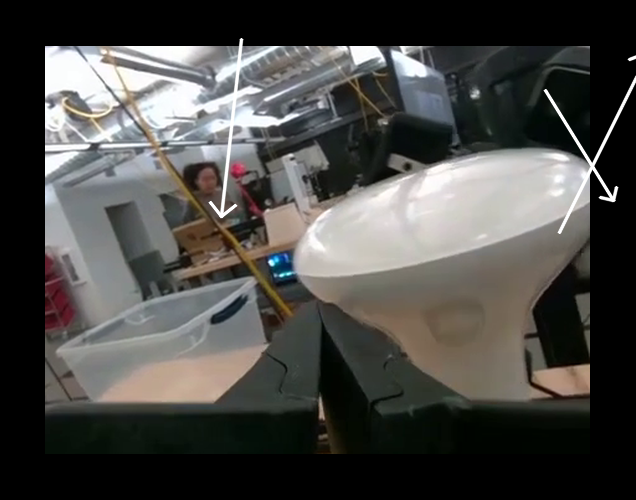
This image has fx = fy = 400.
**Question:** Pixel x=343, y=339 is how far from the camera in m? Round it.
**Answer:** 0.08

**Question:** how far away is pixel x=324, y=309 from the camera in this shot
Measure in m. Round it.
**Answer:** 0.10

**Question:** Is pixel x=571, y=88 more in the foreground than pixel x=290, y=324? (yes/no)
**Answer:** no

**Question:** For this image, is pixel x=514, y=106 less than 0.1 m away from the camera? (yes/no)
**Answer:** no

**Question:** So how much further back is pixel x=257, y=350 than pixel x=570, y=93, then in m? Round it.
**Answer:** 0.75

